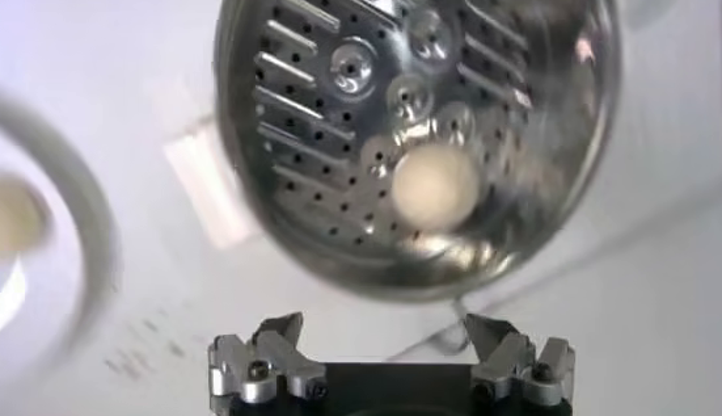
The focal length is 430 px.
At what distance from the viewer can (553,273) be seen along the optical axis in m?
0.61

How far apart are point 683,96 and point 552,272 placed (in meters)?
0.36

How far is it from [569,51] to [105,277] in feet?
1.67

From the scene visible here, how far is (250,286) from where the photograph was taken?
514 millimetres

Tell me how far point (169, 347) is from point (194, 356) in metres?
0.03

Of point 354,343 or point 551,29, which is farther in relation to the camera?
point 354,343

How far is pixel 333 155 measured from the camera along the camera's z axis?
36.9 centimetres

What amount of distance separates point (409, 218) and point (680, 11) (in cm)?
58.1

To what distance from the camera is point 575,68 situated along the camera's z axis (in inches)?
14.40

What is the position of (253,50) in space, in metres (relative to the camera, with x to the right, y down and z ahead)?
(-0.082, -0.119, 0.329)

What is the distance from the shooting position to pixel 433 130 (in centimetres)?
38.7

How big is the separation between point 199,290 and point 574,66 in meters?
0.45

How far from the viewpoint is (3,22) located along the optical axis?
0.39 m

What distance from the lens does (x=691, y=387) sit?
38.8 centimetres

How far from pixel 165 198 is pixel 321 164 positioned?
0.20 meters

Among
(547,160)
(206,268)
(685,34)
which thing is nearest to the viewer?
(547,160)

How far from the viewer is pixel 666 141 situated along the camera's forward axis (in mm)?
681

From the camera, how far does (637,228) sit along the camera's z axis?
0.62m

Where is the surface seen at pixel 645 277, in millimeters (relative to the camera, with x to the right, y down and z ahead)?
(357, 87, 529)

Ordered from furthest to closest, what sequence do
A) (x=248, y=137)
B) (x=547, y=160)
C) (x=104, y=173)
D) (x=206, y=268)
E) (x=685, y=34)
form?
(x=685, y=34)
(x=206, y=268)
(x=104, y=173)
(x=547, y=160)
(x=248, y=137)

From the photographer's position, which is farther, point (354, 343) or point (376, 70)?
point (354, 343)

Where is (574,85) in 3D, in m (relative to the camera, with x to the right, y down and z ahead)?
(0.184, -0.104, 0.368)

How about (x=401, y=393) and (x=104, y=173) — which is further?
(x=104, y=173)
